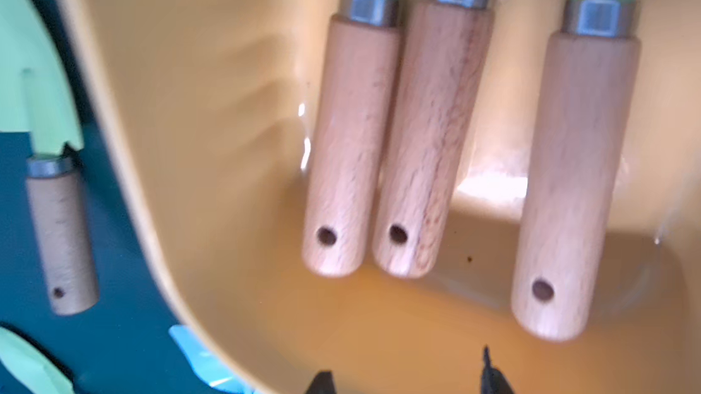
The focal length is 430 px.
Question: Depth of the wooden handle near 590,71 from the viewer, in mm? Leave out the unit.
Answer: 97

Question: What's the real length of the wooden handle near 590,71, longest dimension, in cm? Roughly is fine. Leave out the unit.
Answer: 7

